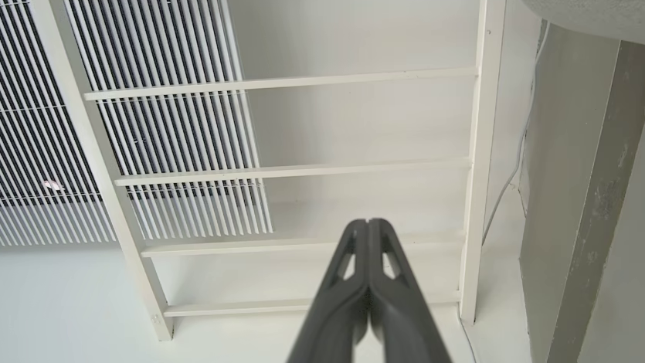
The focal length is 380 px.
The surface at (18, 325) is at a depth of 120cm.
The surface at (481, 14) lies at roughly 70cm from the camera.
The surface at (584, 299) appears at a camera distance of 75cm.
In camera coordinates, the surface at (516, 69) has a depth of 91cm.
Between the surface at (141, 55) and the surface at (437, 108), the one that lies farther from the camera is the surface at (437, 108).
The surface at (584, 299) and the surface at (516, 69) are 57cm apart.
